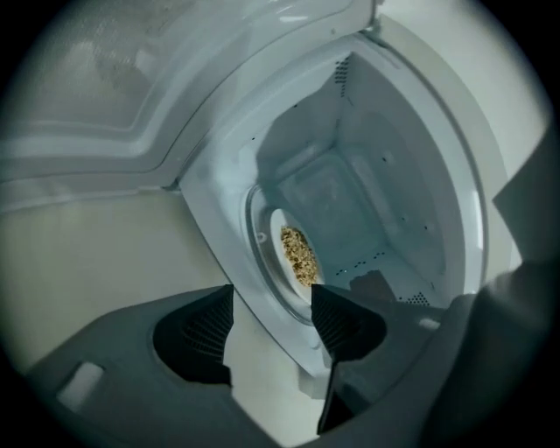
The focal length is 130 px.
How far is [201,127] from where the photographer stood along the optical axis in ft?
0.270

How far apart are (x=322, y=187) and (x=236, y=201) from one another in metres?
0.240

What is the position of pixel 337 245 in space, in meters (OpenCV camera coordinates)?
(0.150, 0.060, 0.327)

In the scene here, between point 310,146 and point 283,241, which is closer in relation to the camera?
point 283,241

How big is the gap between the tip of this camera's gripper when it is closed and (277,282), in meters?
0.033

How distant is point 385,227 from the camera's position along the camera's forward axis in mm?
261

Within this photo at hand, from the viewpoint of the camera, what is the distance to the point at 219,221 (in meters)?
0.124

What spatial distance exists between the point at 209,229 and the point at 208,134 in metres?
0.089

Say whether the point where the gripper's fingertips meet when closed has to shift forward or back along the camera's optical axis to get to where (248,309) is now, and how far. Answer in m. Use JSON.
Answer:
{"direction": "forward", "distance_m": 0.037}

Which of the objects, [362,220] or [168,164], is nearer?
[168,164]

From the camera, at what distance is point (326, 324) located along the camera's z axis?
7.4cm

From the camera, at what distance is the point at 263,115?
3.93 inches

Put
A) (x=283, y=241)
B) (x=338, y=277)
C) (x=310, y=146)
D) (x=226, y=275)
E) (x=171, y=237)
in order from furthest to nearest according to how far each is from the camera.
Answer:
(x=338, y=277) → (x=310, y=146) → (x=283, y=241) → (x=226, y=275) → (x=171, y=237)

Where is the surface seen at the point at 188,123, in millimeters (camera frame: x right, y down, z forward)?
(-70, -75, 74)

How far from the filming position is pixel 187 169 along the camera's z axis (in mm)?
112

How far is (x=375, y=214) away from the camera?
0.274 metres

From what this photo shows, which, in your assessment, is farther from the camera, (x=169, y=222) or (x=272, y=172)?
(x=272, y=172)

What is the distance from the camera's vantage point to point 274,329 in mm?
126

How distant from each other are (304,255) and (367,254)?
221 mm

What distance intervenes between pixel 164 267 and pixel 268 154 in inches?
8.32

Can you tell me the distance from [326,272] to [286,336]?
23.2 centimetres

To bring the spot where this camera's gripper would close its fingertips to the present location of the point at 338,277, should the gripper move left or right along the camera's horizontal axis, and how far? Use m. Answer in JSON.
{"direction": "right", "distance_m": 0.140}

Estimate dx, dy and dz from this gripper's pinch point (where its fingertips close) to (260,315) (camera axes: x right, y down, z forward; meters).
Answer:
(-0.030, 0.048, 0.016)

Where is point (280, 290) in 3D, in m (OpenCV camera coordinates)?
(0.000, 0.074, 0.135)

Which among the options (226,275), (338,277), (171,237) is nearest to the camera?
(171,237)

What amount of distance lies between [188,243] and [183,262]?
2.3 centimetres

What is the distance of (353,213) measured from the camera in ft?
0.998
